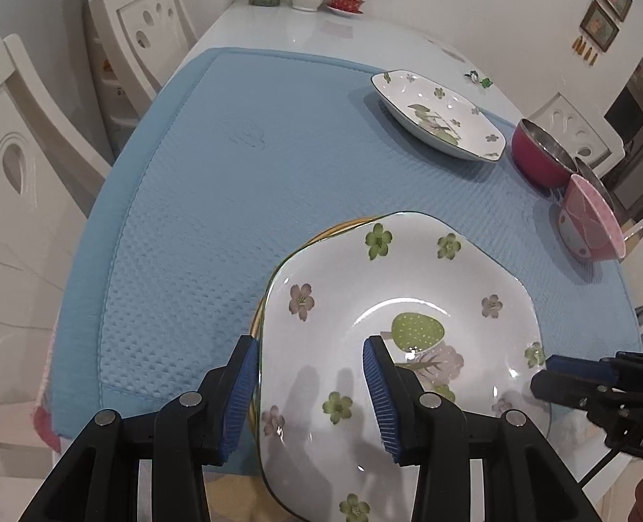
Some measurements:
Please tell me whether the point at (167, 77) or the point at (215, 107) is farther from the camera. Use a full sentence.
Ranking the point at (167, 77) and the point at (215, 107) by depth, the farther comes out as the point at (167, 77).
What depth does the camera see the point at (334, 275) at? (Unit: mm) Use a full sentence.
Looking through the camera, the point at (334, 275) is about 151 millimeters away.
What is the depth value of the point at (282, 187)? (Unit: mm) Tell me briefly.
The camera depth at the point at (282, 187) is 224 millimeters.
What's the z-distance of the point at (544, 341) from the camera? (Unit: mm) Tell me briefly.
The camera depth at the point at (544, 341) is 212 millimeters.
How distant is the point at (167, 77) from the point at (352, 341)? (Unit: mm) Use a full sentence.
The distance from the point at (352, 341) to the point at (167, 77) is 549 millimeters.
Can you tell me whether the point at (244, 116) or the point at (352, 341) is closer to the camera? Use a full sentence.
Between the point at (352, 341) and the point at (244, 116), the nearer to the camera turns out to be the point at (352, 341).
